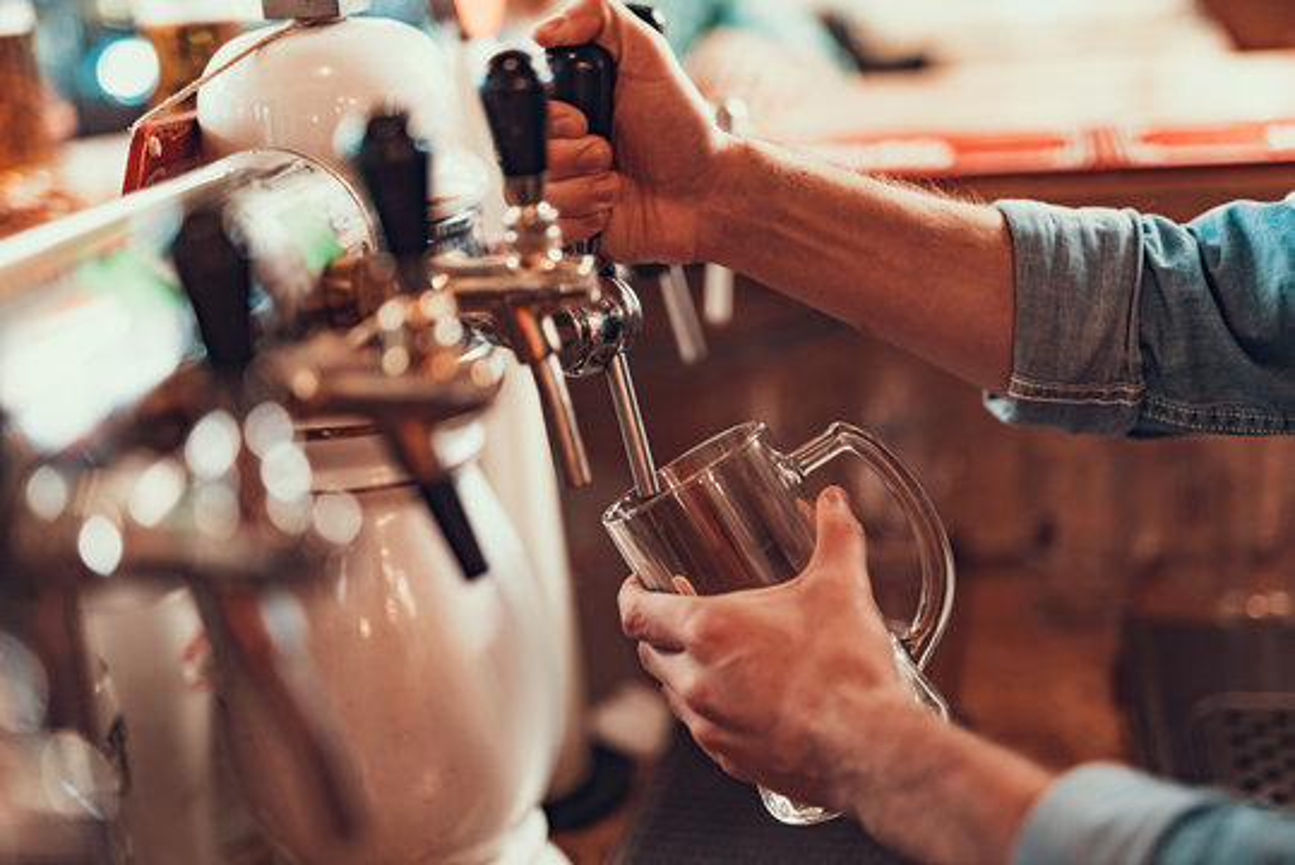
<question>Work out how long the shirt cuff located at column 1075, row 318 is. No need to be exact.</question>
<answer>5 in</answer>
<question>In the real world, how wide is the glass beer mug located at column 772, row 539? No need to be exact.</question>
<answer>5 in</answer>
